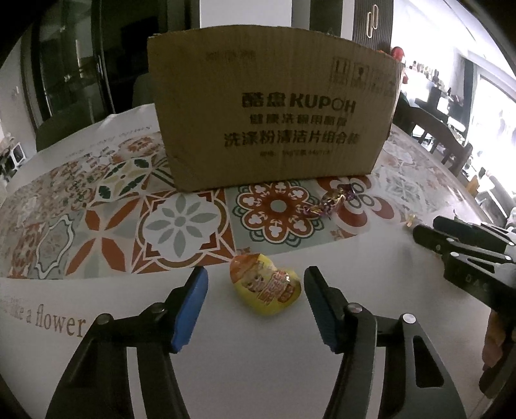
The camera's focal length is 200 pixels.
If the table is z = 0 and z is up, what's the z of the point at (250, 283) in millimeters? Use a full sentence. The point at (250, 283) is 16 mm above the table.
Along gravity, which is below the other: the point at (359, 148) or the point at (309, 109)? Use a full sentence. Of the point at (359, 148) and the point at (309, 109), the point at (359, 148) is lower.
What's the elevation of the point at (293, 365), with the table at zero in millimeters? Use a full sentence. The point at (293, 365) is 0 mm above the table.
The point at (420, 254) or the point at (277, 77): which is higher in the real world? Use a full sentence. The one that's higher is the point at (277, 77).
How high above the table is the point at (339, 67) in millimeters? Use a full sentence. The point at (339, 67) is 124 mm above the table.
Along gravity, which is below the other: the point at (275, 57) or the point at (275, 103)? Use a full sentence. Of the point at (275, 57) and the point at (275, 103), the point at (275, 103) is lower.
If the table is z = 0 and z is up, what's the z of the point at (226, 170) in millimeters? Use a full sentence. Relative to the table, the height of the point at (226, 170) is 25 mm.
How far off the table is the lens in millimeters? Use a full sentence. The lens's height over the table is 129 mm.
